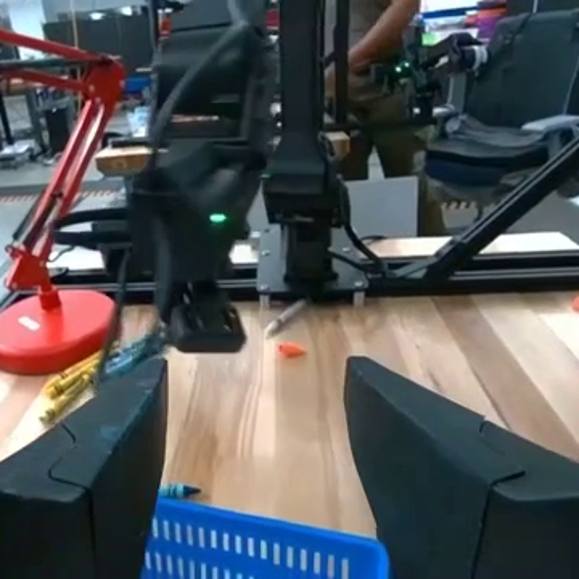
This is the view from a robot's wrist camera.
Query: Tell me the horizontal and vertical moves to align the end effector with the blue basket seen at [214, 544]. In centimeters, please.
Result: Slide 0.9 centimeters left and 17.3 centimeters down.
Query: Teleop check — nudging the hand 7.3 centimeters forward, would it still be short of the blue basket seen at [214, 544]? Write 1 for yes and 0 for no.
Result: 1
